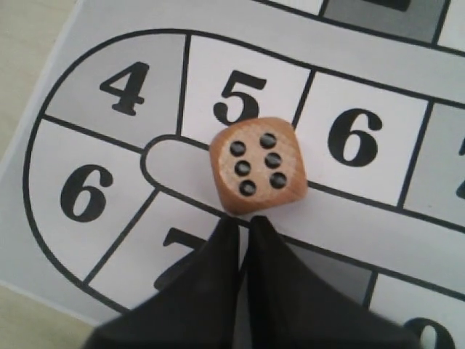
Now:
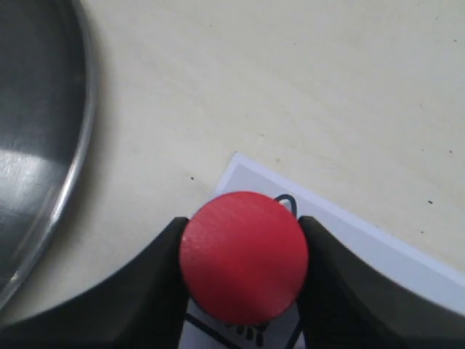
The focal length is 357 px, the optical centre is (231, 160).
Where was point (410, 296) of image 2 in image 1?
on the gripper
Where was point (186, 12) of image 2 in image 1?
out of view
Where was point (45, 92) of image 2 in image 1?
out of view
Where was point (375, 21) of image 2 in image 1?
out of view
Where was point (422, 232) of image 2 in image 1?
out of view
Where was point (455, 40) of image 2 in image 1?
out of view
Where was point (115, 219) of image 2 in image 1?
out of view
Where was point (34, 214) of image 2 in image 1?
out of view
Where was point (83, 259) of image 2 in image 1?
out of view
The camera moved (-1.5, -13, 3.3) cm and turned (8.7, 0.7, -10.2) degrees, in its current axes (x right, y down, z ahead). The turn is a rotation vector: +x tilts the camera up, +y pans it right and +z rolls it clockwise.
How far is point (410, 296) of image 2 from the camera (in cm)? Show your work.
Match in image 1: it moves with the camera, so can't triangulate
Estimated depth ≈ 7.1 cm
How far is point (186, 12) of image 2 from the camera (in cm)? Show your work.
Match in image 1: out of view, so can't triangulate
Estimated depth ≈ 18.6 cm
